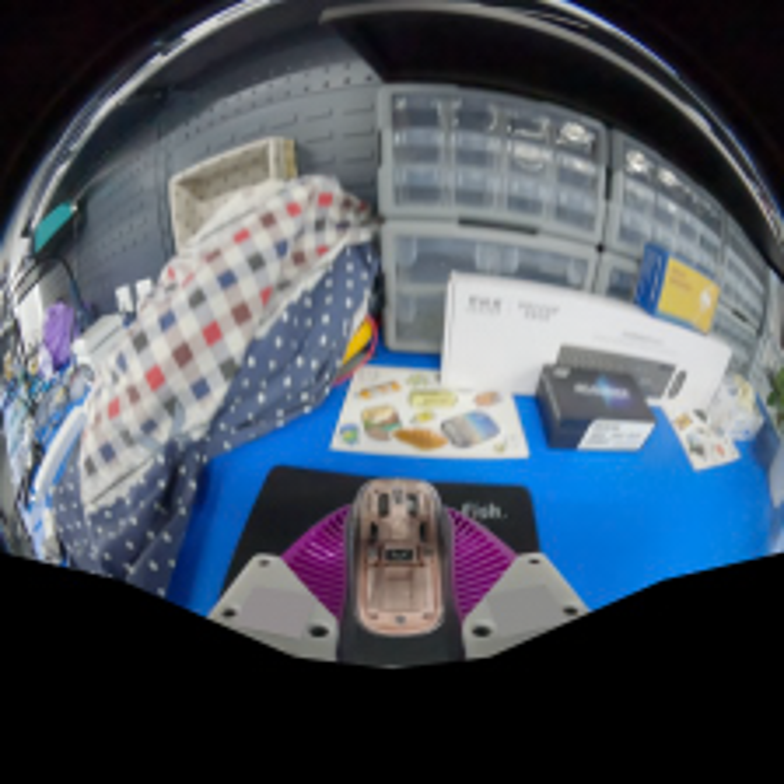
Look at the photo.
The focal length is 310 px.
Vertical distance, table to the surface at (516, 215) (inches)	9
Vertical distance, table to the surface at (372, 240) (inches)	7
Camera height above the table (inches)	10
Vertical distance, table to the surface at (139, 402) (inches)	4
